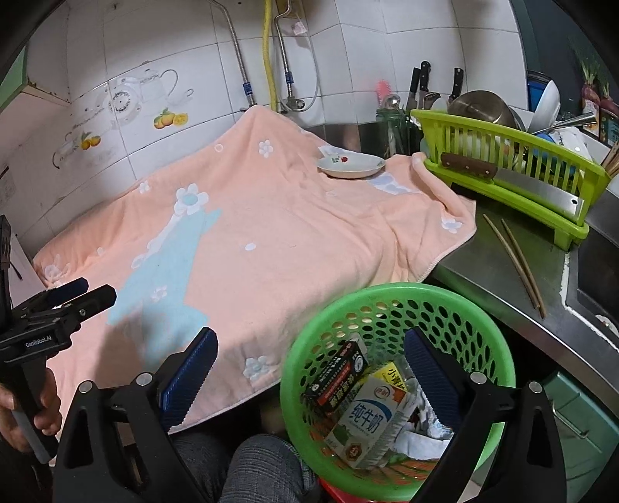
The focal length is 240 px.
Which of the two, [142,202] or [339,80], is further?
[339,80]

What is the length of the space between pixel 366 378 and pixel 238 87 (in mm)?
772

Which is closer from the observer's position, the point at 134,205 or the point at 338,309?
the point at 338,309

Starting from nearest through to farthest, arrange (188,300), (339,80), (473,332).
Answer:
1. (473,332)
2. (188,300)
3. (339,80)

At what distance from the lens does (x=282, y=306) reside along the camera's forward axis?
27.3cm

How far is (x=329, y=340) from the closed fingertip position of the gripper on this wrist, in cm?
19.0

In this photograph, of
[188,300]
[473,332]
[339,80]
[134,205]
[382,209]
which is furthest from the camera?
[339,80]

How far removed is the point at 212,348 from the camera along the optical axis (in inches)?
3.97

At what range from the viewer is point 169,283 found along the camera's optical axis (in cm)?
34.3

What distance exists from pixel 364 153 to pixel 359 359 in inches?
23.66

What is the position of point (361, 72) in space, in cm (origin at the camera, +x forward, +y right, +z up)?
(54.5, 16.2, 58.9)

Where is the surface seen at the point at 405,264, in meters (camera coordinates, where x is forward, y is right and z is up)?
(0.323, 0.139, 0.000)

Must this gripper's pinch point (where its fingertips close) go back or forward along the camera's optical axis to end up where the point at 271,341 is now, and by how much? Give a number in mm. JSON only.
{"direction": "forward", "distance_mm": 140}

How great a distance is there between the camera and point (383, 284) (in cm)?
31.8

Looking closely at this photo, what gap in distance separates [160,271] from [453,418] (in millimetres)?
456

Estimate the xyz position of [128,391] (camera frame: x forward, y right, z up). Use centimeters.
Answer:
(5.4, -6.0, -4.3)

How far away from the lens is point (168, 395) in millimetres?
60

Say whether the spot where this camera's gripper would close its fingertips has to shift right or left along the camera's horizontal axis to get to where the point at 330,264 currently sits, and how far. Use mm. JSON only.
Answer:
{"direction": "right", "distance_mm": 27}

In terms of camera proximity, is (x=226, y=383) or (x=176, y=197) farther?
(x=176, y=197)

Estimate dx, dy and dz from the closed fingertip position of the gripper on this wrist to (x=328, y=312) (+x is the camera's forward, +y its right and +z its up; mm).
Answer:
(168, 24, -25)

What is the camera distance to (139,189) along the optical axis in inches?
19.64

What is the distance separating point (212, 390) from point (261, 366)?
0.072 m

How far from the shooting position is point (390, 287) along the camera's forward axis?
312 millimetres

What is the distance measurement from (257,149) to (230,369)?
21.35 inches

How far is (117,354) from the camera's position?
0.236m

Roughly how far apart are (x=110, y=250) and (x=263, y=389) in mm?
564

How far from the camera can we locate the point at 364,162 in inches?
23.82
